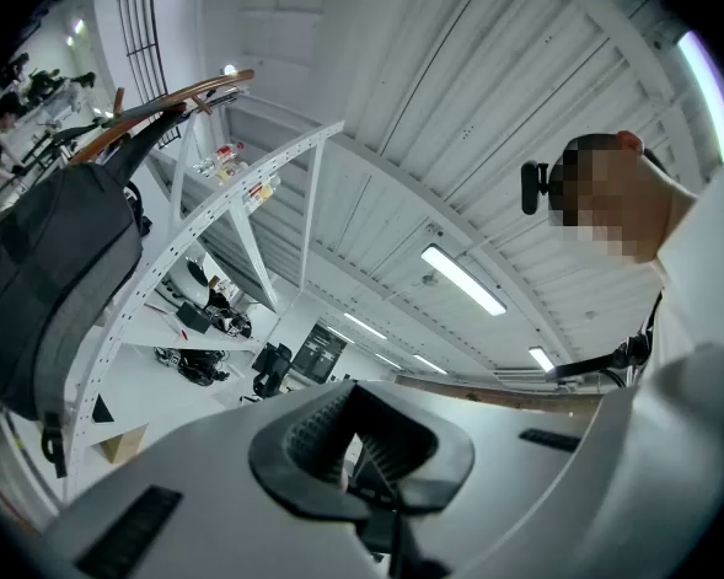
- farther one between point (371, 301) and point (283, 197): point (371, 301)
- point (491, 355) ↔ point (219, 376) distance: 5.03 m
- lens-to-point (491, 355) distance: 3.77 m
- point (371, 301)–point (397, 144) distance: 3.21 m
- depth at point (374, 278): 3.46 m
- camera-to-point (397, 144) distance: 1.39 m
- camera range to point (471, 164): 1.24 m
